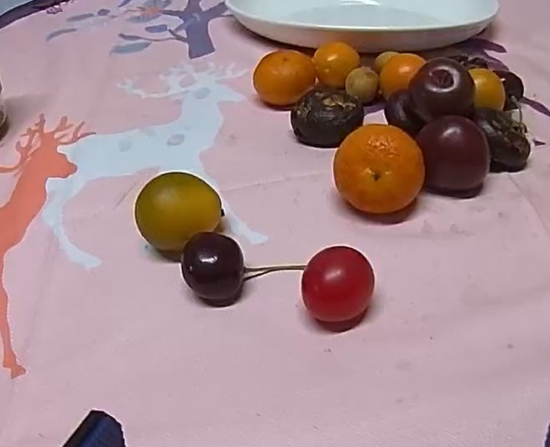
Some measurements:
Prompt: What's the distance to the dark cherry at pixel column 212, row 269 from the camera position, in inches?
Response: 8.4 inches

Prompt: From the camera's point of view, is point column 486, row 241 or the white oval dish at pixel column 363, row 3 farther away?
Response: the white oval dish at pixel column 363, row 3

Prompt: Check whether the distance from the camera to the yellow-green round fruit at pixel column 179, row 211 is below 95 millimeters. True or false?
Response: false

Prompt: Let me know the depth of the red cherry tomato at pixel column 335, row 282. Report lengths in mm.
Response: 195 millimeters

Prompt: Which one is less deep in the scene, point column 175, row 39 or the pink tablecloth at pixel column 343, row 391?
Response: the pink tablecloth at pixel column 343, row 391

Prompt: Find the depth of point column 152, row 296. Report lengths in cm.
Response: 23.0 centimeters

